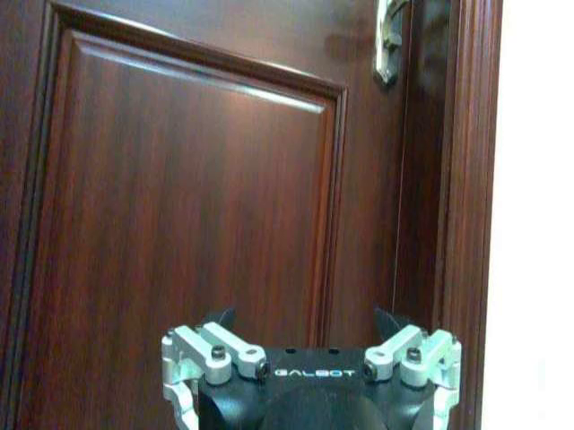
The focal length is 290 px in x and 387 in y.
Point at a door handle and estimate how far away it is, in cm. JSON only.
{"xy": [389, 24], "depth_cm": 52.1}
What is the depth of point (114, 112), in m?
0.422
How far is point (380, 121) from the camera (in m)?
0.530
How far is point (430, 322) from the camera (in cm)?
42.7
